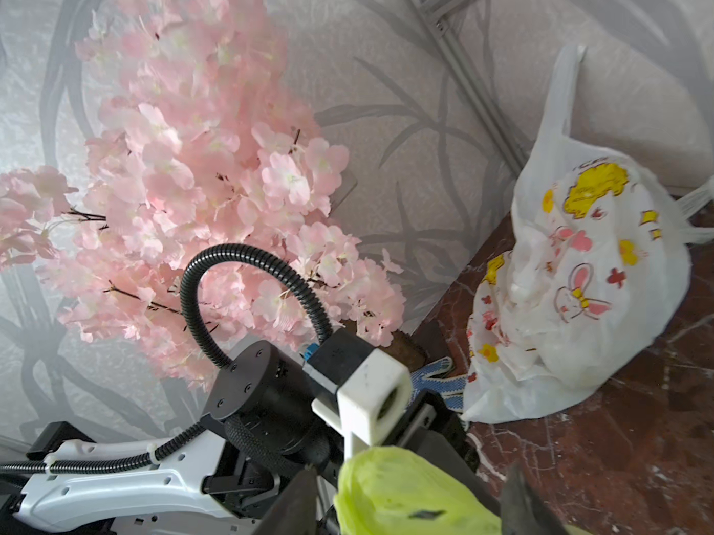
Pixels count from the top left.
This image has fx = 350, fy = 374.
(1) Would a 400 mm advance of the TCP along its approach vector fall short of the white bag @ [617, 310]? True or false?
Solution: False.
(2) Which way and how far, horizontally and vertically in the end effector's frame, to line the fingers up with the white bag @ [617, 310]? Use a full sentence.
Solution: The alignment correction needed for the white bag @ [617, 310] in gripper coordinates is 22.4 cm right and 9.6 cm down.
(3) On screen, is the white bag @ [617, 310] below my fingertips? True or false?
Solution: False.
